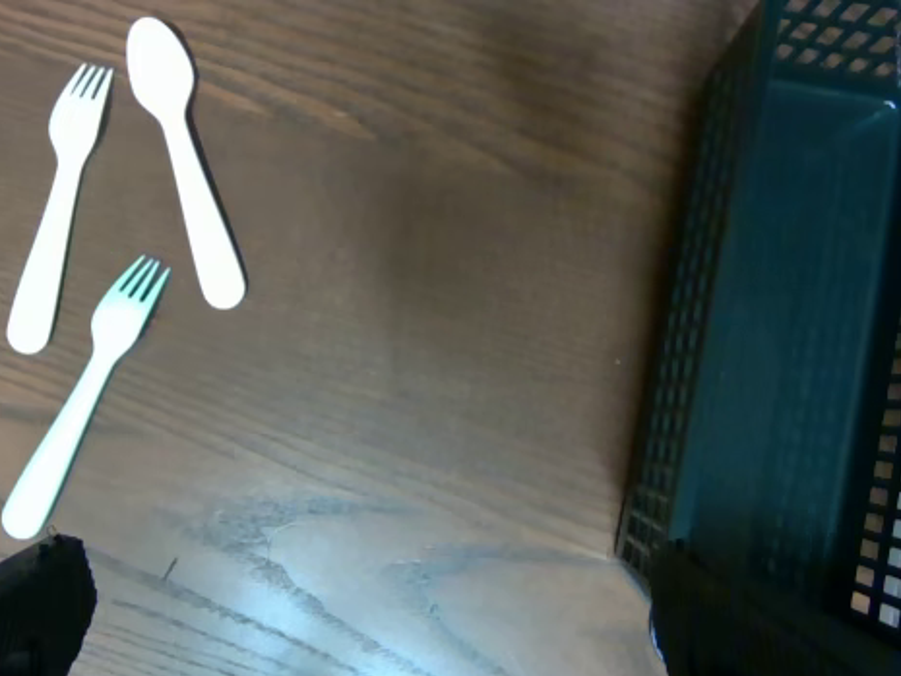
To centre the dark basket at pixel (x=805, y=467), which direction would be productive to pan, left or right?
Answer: right
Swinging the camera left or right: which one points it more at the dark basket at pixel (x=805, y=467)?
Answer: right
